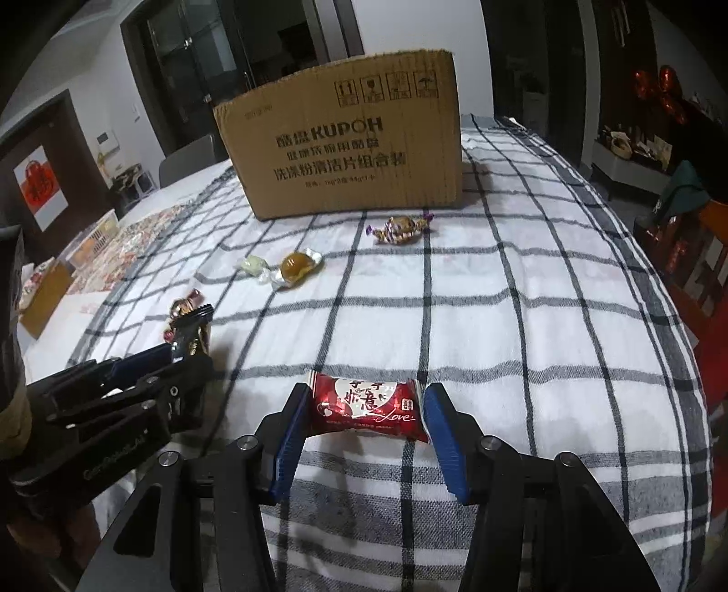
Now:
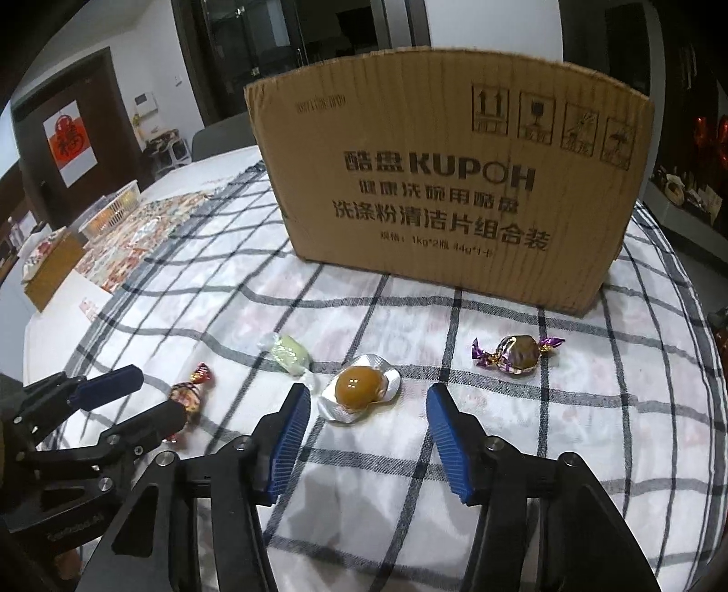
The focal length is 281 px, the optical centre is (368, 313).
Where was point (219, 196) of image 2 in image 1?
[193, 204]
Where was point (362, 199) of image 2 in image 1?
[290, 164]
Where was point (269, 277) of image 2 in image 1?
[238, 236]
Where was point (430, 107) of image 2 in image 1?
[315, 100]
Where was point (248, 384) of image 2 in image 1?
[227, 291]
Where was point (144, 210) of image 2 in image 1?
[126, 232]
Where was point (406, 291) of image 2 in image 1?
[329, 219]
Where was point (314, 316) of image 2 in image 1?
[269, 245]
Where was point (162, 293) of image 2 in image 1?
[157, 270]
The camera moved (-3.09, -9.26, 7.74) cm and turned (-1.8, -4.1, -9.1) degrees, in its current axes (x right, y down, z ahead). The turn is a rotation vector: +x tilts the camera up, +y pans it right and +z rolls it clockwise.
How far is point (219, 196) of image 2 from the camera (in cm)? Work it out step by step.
In image 1: (193, 204)
Lens distortion: too large to triangulate
Depth by eye: about 40.9 cm
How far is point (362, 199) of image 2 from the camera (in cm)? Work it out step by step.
In image 1: (290, 164)
Lens distortion: too large to triangulate
Depth by eye: about 16.1 cm
